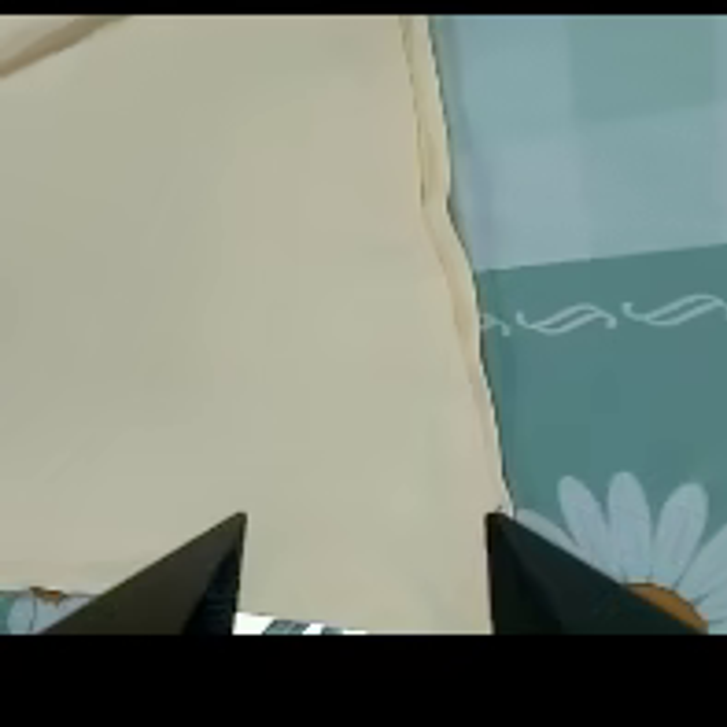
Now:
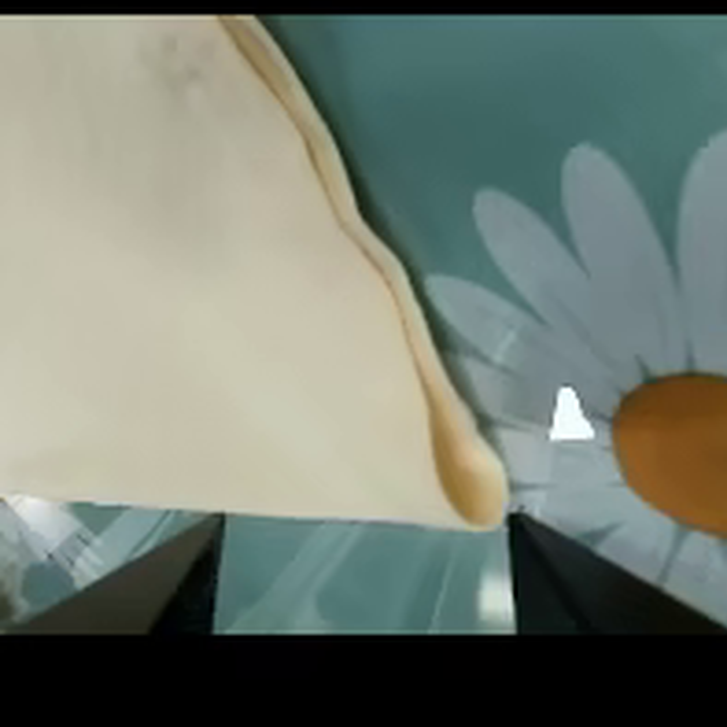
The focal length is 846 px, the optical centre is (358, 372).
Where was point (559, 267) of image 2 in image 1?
[595, 513]
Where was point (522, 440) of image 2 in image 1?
hidden
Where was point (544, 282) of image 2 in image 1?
[585, 518]
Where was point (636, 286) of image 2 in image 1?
[632, 530]
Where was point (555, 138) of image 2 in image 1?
[612, 455]
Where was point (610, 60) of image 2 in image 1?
[647, 432]
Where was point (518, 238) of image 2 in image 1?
[578, 494]
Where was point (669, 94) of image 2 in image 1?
[669, 452]
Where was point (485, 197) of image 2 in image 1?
[567, 471]
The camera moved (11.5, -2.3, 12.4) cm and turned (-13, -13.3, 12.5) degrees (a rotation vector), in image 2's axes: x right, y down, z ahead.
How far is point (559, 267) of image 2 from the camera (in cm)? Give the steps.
In image 1: (595, 513)
Lens distortion: small
Without the rotation = (595, 513) rotated by (13, 13.3, -12.5) degrees = (830, 242)
Disparity in x = 830 - 559 = 271 px
Pixels from centre = 830 - 358 = 472 px
Depth = (focal length × move right - pixels from centre × move ahead) / disparity = (846 × 11.5 - 472 × 12.4) / 271 = (9729 - 5852.8) / 271 = 3876.2 / 271 = 14.3 cm
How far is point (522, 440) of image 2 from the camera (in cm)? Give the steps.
In image 1: hidden, so can't triangulate
Depth ≈ 17.5 cm
